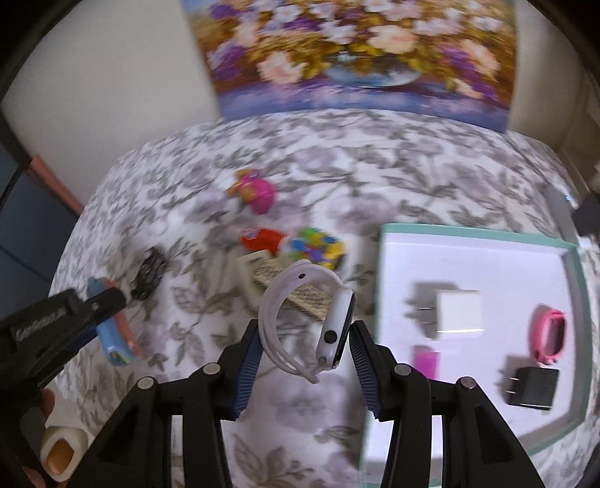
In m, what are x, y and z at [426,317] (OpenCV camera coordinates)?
(0.109, 0.047, 0.181)

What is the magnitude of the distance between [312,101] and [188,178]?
0.866 feet

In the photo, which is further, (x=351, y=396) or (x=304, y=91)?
(x=304, y=91)

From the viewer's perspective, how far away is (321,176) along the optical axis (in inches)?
10.83

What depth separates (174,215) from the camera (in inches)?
11.46

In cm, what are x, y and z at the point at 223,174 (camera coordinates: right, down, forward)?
(-12.4, -13.9, 32.2)

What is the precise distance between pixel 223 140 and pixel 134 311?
13.12 inches

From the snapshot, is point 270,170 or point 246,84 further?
point 246,84

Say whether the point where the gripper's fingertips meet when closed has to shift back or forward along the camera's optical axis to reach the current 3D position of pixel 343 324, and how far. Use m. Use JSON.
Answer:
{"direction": "back", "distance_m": 0.024}

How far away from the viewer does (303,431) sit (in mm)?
161

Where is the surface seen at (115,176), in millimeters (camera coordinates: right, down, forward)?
(-551, -257, 466)

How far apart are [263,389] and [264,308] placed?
4.57 inches

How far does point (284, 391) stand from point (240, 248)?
0.520 feet

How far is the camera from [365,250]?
8.79 inches

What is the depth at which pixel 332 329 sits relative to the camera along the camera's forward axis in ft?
0.341

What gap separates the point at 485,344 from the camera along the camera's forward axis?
6.11 inches

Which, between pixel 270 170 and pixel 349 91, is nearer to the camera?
pixel 270 170

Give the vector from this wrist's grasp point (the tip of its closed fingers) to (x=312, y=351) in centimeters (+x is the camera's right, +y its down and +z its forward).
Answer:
(0.6, 4.0, 6.3)

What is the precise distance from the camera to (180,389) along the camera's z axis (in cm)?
6.6

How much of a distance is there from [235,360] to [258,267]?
0.133 m

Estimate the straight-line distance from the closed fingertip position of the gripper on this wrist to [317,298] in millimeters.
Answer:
63

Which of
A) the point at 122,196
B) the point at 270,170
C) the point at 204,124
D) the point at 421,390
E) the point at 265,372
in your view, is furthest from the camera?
the point at 204,124

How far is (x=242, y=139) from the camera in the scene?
35.7 cm

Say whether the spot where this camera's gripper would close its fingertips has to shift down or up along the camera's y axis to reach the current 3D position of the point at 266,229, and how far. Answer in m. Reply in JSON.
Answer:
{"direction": "up", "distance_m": 0.074}

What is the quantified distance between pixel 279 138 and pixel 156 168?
0.287m

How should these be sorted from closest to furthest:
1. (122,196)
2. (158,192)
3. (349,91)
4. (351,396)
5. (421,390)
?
1. (421,390)
2. (351,396)
3. (349,91)
4. (158,192)
5. (122,196)

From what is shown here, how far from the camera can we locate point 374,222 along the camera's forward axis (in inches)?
9.22
